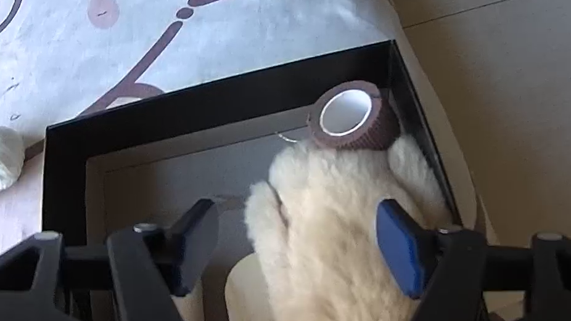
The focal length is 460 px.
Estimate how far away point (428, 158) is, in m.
0.20
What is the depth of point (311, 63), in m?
0.23
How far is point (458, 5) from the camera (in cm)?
52.8
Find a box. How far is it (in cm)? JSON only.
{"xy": [141, 161], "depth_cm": 28.1}
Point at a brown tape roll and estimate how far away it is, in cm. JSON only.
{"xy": [353, 116], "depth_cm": 23.2}
